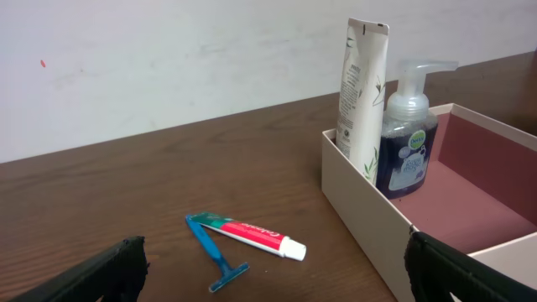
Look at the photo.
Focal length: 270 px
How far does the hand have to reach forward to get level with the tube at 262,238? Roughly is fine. 15 cm
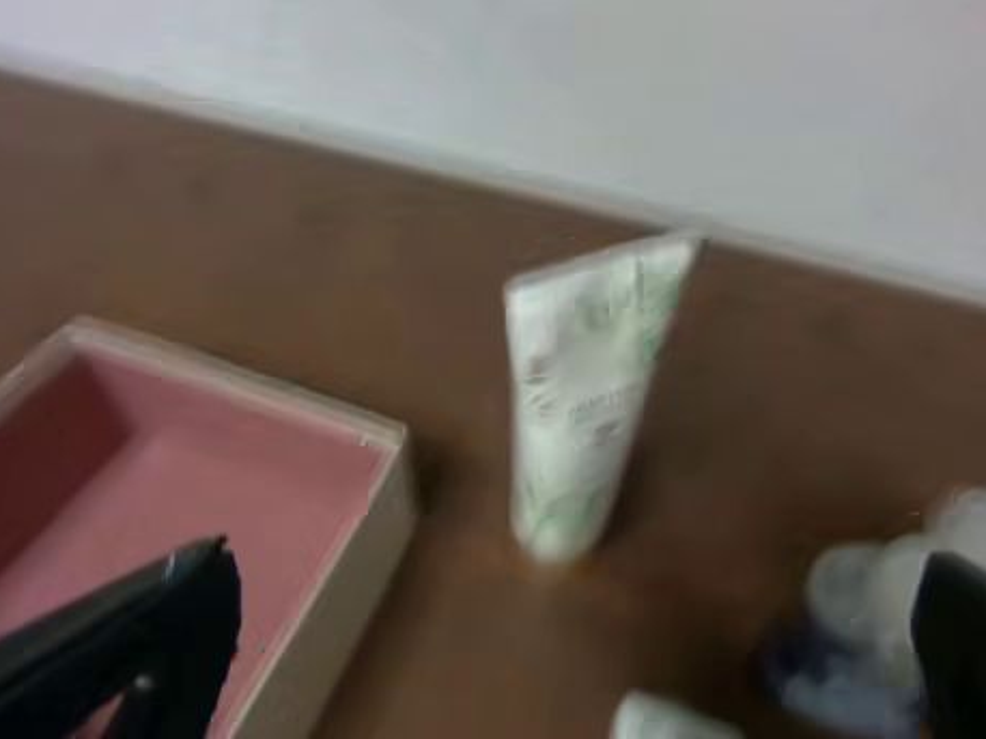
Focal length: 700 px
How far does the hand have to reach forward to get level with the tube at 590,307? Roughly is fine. 16 cm
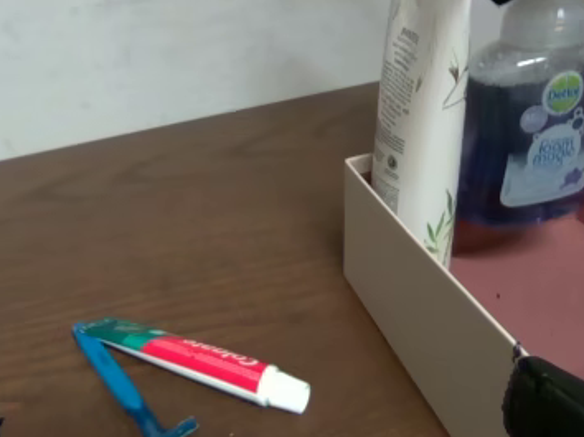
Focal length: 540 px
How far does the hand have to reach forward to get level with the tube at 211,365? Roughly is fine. 15 cm
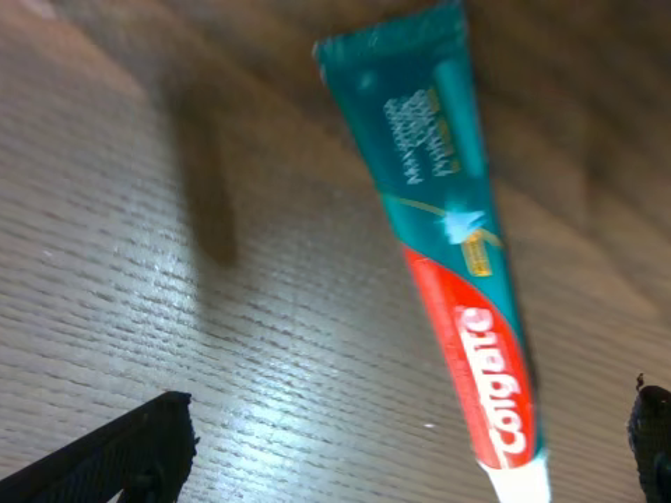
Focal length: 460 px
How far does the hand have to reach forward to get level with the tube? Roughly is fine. 4 cm
